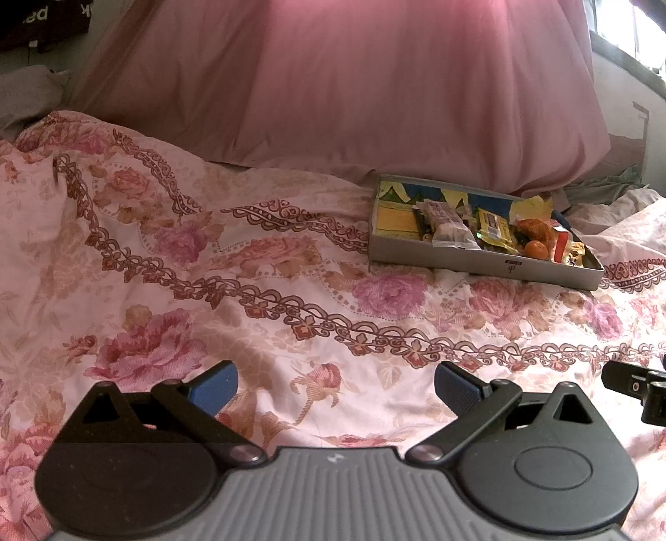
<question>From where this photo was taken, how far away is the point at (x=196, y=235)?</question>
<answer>400 mm</answer>
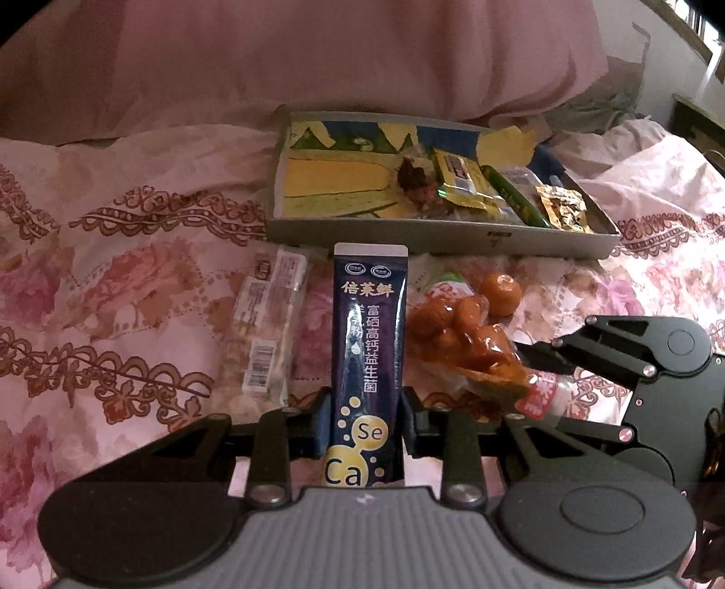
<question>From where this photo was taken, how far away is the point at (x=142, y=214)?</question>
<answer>248 mm</answer>
